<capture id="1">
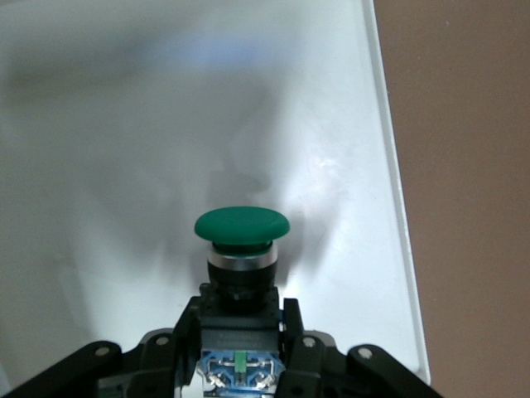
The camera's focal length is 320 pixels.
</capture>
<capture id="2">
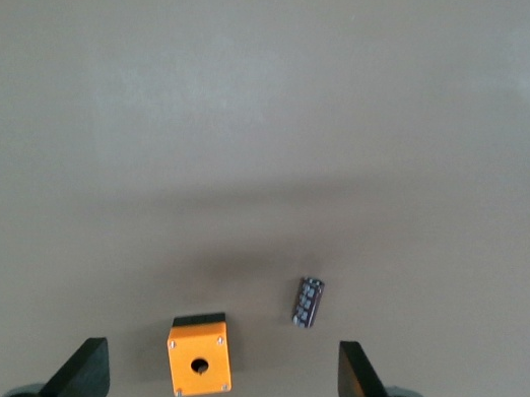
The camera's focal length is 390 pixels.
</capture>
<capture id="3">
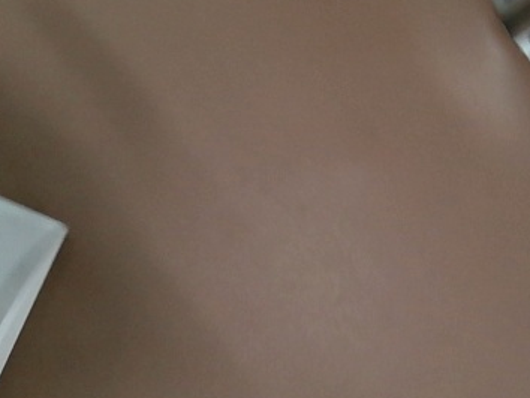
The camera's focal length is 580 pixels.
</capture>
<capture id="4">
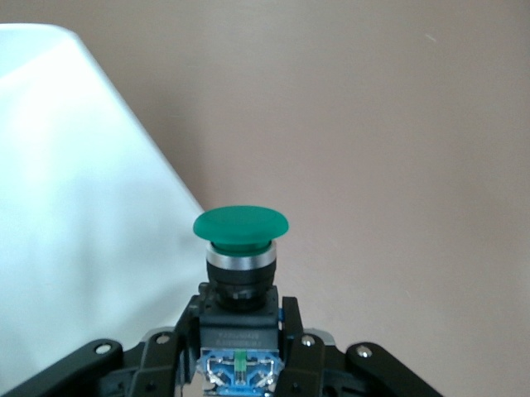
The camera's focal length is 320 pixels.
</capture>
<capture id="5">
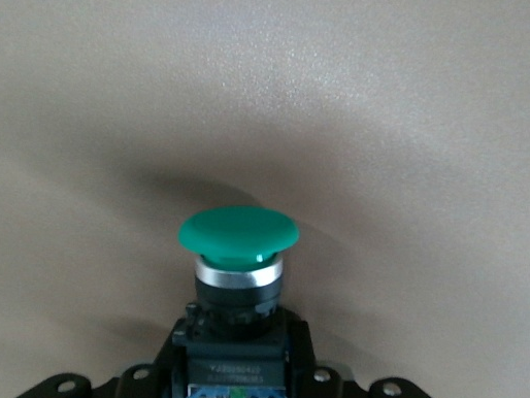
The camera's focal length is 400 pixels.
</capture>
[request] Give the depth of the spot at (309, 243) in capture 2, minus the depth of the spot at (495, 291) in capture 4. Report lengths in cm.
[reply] 15.7 cm
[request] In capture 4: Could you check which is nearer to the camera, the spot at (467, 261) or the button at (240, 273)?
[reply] the button at (240, 273)
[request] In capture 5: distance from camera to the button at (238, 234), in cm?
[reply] about 12.1 cm
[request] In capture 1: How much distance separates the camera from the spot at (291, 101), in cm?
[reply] about 20.0 cm
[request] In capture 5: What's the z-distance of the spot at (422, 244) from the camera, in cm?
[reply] about 14.8 cm
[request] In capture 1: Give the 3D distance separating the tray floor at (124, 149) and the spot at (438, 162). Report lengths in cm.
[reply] about 20.7 cm
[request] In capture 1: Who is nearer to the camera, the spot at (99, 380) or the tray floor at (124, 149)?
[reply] the spot at (99, 380)
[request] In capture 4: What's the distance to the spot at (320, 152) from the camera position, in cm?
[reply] about 37.5 cm
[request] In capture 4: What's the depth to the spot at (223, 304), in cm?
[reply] about 12.8 cm
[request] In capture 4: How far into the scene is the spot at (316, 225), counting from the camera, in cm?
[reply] about 36.3 cm
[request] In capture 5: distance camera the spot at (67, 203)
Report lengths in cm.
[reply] about 15.1 cm
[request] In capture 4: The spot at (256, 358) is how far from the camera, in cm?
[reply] about 12.8 cm
